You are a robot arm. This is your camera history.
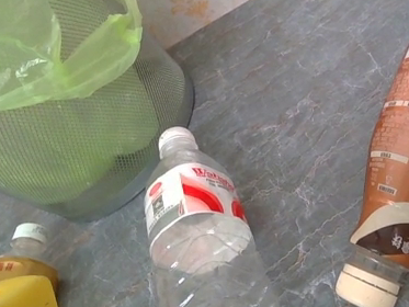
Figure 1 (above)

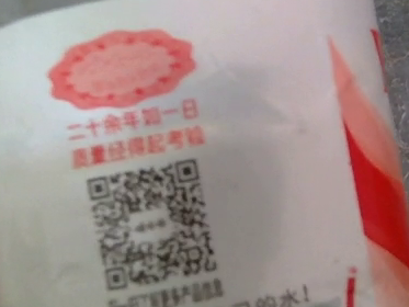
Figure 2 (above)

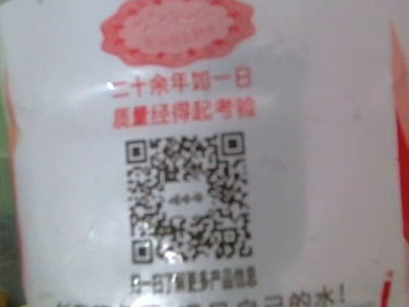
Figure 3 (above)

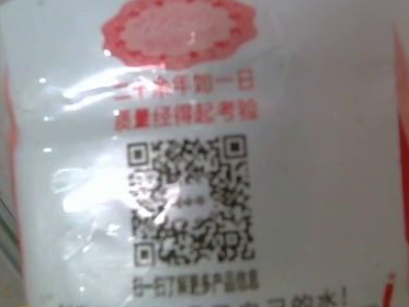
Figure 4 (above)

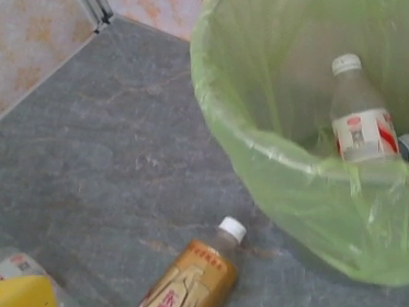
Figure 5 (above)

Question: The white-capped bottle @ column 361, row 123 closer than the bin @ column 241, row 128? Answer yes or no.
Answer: No

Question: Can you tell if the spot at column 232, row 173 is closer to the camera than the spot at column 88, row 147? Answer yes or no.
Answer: Yes

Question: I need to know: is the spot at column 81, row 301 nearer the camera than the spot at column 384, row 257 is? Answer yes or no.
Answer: No

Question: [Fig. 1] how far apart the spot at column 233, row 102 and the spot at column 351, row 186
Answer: 17.0 centimetres

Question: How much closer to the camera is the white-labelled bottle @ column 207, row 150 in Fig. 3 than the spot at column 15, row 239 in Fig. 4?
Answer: 65.3 centimetres

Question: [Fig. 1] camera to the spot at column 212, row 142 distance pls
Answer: 41.0 centimetres

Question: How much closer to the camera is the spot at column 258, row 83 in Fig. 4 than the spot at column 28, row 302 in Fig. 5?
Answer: 3.7 centimetres

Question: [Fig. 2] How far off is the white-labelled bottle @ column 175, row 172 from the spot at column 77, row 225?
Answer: 1.5 centimetres

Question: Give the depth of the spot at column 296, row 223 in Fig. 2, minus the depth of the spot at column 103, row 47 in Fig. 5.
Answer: -74.2 centimetres

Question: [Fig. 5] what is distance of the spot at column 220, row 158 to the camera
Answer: 60.0 centimetres

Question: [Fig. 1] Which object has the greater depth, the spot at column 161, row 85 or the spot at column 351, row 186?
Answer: The spot at column 161, row 85

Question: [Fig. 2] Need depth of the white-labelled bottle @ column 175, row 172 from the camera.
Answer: 5.4 centimetres

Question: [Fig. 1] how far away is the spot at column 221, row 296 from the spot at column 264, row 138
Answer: 16.4 centimetres

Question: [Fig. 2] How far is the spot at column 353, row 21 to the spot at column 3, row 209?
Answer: 5.9 centimetres

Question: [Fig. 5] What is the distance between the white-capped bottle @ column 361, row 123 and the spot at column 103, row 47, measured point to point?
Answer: 53.2 centimetres

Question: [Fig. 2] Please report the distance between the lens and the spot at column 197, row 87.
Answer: 5.4 centimetres

